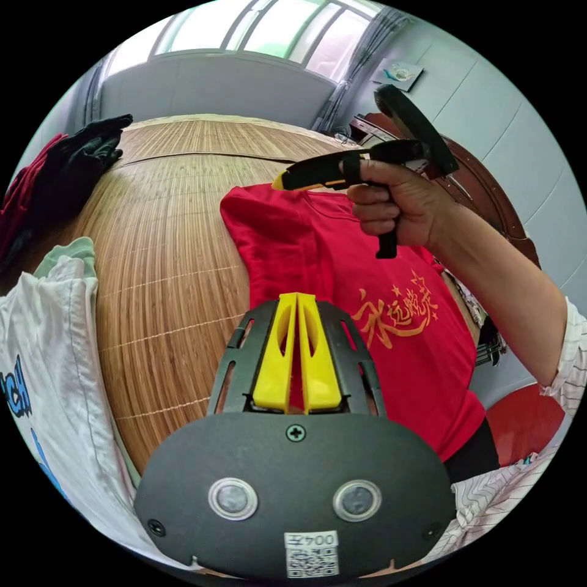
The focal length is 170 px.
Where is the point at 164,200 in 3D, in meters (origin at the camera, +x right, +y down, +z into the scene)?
(-0.216, -0.160, 0.206)

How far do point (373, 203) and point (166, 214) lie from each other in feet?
0.903

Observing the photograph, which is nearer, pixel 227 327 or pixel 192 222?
pixel 227 327

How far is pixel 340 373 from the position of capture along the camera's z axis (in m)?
0.070

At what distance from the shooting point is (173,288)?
158mm

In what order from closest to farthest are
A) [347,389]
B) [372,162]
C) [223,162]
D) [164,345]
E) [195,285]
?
[347,389], [372,162], [164,345], [195,285], [223,162]

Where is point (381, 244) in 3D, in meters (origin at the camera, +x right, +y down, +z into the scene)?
(0.093, -0.059, 0.168)

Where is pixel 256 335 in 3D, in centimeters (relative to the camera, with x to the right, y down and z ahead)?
(-2.0, 1.9, 8.8)

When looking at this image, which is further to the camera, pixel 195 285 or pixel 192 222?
pixel 192 222

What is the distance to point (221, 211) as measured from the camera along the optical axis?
22.7cm

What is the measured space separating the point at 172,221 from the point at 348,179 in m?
0.232

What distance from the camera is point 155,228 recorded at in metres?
0.180

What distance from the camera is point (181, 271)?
0.170 metres

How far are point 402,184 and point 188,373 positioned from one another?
252mm

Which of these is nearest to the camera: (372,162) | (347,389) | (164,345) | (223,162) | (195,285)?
(347,389)

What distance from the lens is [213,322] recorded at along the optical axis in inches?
6.29

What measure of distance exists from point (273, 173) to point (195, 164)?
188mm

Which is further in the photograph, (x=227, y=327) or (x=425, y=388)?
(x=425, y=388)

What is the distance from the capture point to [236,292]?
184 mm

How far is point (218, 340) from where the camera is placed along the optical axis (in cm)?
15.4

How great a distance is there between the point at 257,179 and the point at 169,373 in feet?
1.245

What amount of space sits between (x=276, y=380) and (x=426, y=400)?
285 mm

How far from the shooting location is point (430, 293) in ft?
1.166
